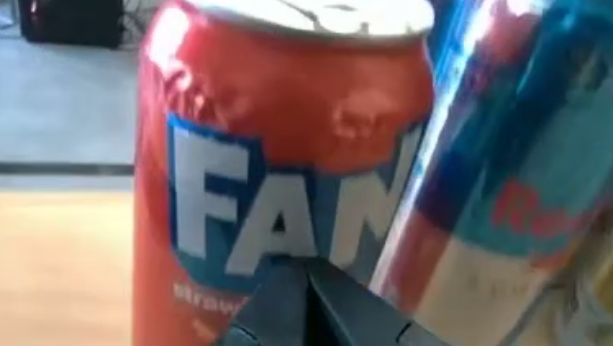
Camera distance of the strawberry soda can @ [286, 169]? Roughly is fine. -> 97 millimetres
Distance from camera to the spot at [335, 12]: does it exceed 200 millimetres? -> no
At what distance from the camera does the spot at [133, 13] appear? Roughly is fine. -> 2843 millimetres
From where the camera stands, is the spot at [212, 71] or the spot at [518, 286] closer? -> the spot at [212, 71]
Based on this photo, what's the distance between the spot at [482, 71] and the strawberry soda can @ [286, 169]? Roughly is fine. -> 60 millimetres
Measure the straight-line distance from the spot at [518, 286] to the spot at [335, 12]. Roughly is fine. -> 96 millimetres
Say how far the spot at [212, 71] is from the spot at [133, 13]. Roughly is fine. -> 3026 millimetres
Find the real distance, not the image one, between the spot at [461, 64] and the spot at [444, 123]. Roughly is fine. -> 16 millimetres
